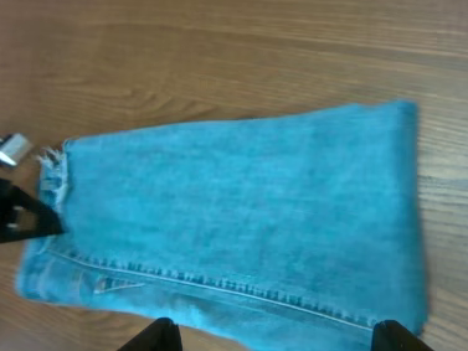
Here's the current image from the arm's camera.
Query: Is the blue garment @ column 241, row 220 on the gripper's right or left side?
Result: left
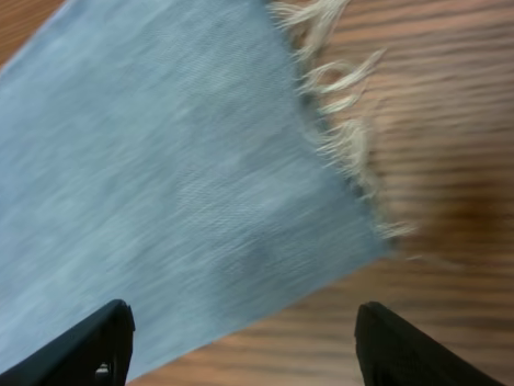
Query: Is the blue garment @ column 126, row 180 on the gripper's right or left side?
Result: left
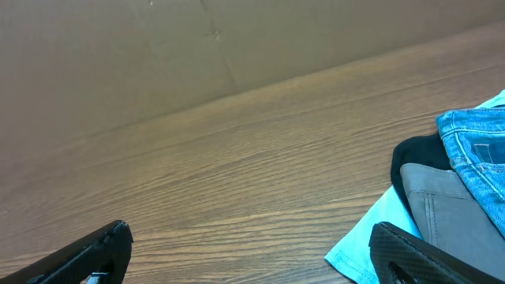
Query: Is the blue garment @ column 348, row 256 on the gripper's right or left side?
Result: right
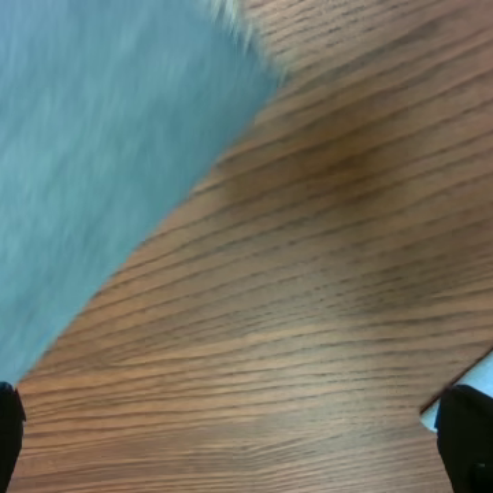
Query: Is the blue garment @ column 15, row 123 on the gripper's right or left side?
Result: left
